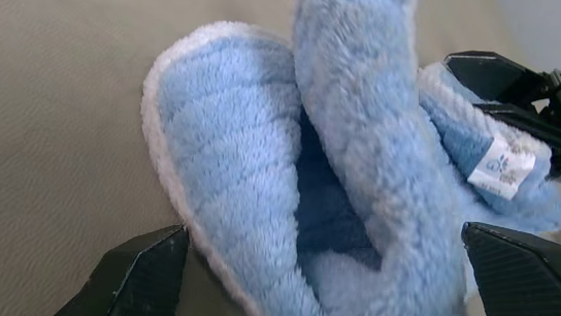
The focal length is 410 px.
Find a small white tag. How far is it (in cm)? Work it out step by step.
Location: (505, 166)
Edges: (489, 191), (517, 147)
Apparent size = sqrt((517 - 489)**2 + (191 - 147)**2) = 52 px
Actual size ~ 2.5 cm
Distance from the camera = focal length * actual size / apparent size = 410 * 2.5 / 52 = 19.7 cm
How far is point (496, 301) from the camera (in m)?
0.086
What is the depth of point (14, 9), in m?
0.100
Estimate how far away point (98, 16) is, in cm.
11.5
